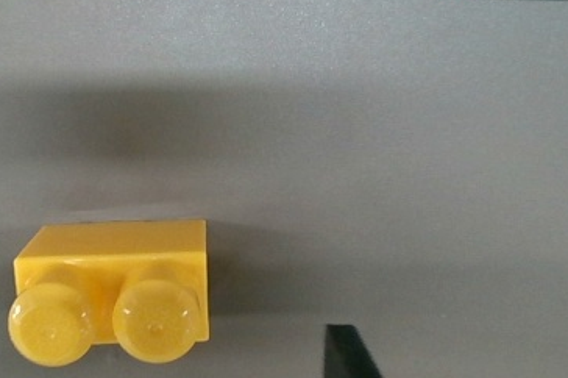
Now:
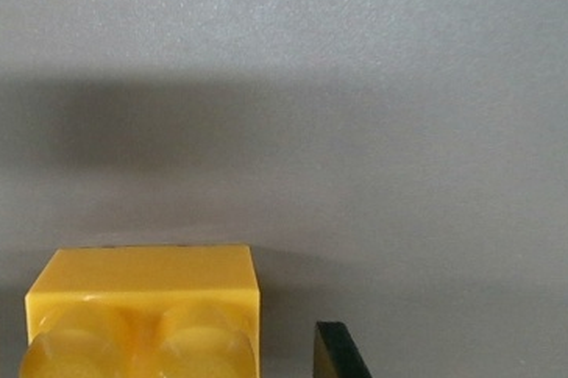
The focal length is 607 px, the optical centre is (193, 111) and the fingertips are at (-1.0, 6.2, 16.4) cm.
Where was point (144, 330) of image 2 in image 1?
[113, 285]
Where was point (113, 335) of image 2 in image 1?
[86, 290]
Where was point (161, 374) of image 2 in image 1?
[122, 318]
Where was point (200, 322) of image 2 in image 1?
[155, 277]
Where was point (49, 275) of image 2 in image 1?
[34, 245]
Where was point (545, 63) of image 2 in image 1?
[454, 60]
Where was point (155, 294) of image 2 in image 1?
[121, 258]
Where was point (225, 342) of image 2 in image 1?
[174, 292]
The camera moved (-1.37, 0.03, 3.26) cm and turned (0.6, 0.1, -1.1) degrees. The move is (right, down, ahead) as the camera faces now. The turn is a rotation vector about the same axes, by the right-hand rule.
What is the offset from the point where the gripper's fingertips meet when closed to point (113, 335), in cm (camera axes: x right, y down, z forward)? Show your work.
Same point in image 1: (86, 290)
Lens distortion: small
Corrected for the turn = (86, 290) rotated by (-0.6, -0.1, 1.1) degrees = (81, 295)
Disparity in y = 295 − 335 = -40 px
Pixels from centre = 295 − 111 = 184 px
Depth = (focal length × move down − pixels from centre × move ahead) / disparity = (607 × 0.03 − 184 × 3.26) / (-40) = (18.21 − 599.84) / (-40) = -581.63 / (-40) = 14.5 cm
Right of the camera = (x − centre x) × depth / focal length = (113 − 193) × 14.5 / 607 = -1.9 cm
Down from the camera = (y − centre y) × depth / focal length = (335 − 111) × 14.5 / 607 = 5.4 cm
From the fingertips = (right, down, depth) − fingertips = (-1.9, 5.4, 14.5) − (-1.0, 6.2, 16.4) = (-0.9, -0.8, -1.9) cm
Between the fingers? yes
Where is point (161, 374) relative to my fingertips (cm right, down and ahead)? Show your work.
Same point in image 1: (122, 318)
Lens distortion: small
Corrected for the turn = (122, 318) rotated by (-0.6, -0.1, 1.1) degrees = (117, 324)
Disparity in y = 324 − 374 = -50 px
Pixels from centre = 324 − 111 = 213 px
Depth = (focal length × move down − pixels from centre × move ahead) / disparity = (607 × 0.03 − 213 × 3.26) / (-50) = (18.21 − 694.38) / (-50) = -676.17 / (-50) = 13.5 cm
Right of the camera = (x − centre x) × depth / focal length = (161 − 193) × 13.5 / 607 = -0.7 cm
Down from the camera = (y − centre y) × depth / focal length = (374 − 111) × 13.5 / 607 = 5.8 cm
From the fingertips = (right, down, depth) − fingertips = (-0.7, 5.8, 13.5) − (-1.0, 6.2, 16.4) = (0.3, -0.4, -2.9) cm
Between the fingers? maybe
